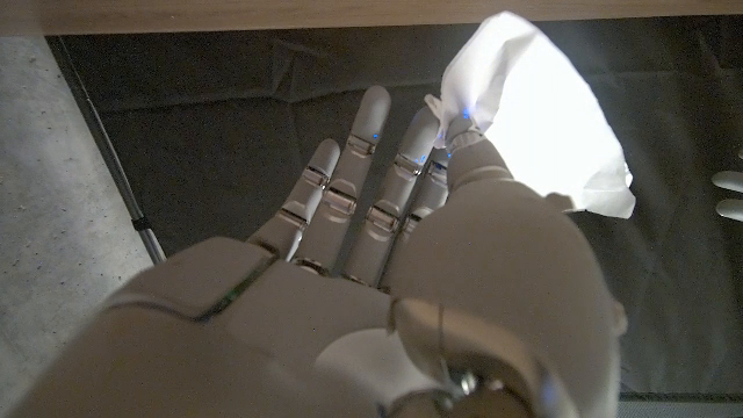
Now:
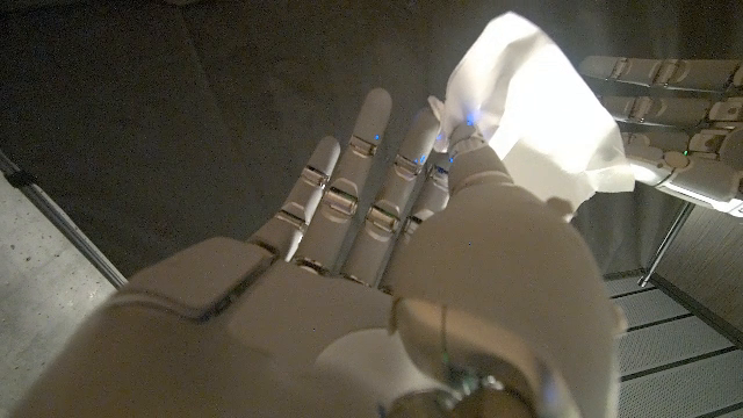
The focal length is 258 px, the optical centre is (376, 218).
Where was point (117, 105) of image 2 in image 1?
[227, 173]
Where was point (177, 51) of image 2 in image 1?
[282, 136]
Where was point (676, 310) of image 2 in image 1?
out of view
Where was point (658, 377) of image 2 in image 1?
out of view
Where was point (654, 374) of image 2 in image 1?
out of view
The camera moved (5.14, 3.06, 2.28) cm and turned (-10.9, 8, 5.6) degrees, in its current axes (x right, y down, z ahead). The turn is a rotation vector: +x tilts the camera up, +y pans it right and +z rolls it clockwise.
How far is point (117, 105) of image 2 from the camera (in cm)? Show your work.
In image 1: (227, 173)
Lens distortion: small, but non-square pixels can throw off triangulation
Estimated depth ≈ 43.3 cm
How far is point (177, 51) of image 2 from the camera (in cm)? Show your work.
In image 1: (282, 136)
Lens distortion: small, but non-square pixels can throw off triangulation
Estimated depth ≈ 40.8 cm
